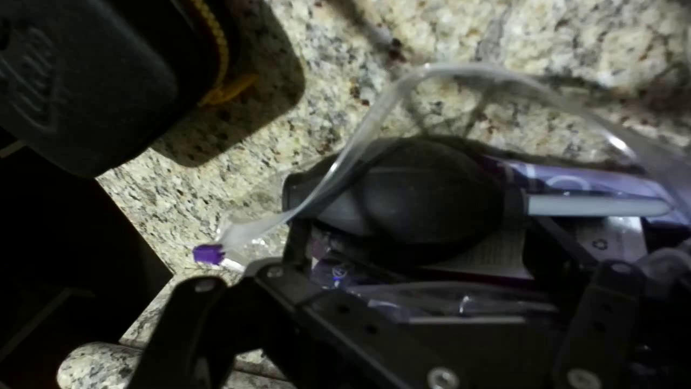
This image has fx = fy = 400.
At which pixel can you see the black bulb blower, and how far away, in centimetres? Not visible? Then just say "None". Answer: (426, 189), 14.8cm
Any purple packaging in view? Answer: Yes
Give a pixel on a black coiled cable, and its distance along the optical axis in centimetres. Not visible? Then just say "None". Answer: None
Camera-to-point (546, 60) range? Answer: 14.8cm
Range to point (495, 54)? Answer: 15.3cm
